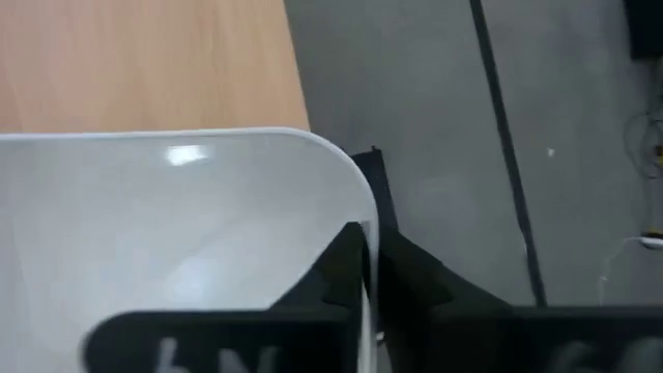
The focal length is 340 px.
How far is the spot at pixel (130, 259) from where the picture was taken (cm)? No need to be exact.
It's roughly 15 cm from the lens.
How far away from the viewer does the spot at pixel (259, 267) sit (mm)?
That's 148 mm.
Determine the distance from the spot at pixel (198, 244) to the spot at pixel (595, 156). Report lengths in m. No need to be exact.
Best guess: 1.71 m.
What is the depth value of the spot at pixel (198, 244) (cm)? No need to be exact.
15 cm.
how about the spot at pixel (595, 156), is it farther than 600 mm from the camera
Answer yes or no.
Yes
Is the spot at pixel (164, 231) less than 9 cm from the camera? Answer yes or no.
No
